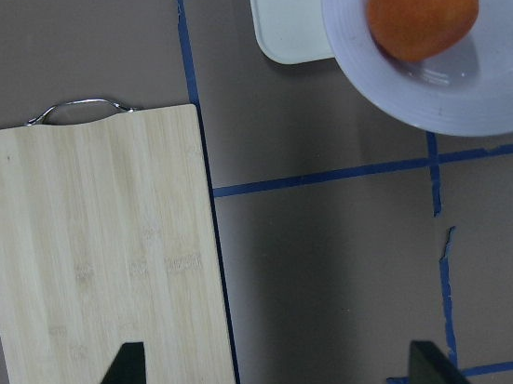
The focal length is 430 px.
Q: Move the end effector until it points at the white round plate at (491, 79) — how far in each direction, sideways and vertical?
A: 21.2 cm right; 13.9 cm up
Q: To center the gripper on the orange at (420, 12), go left or right?
A: right
Q: In the approach direction, what's the distance between the fingertips and the white round plate at (491, 79)?
A: 23.8 cm
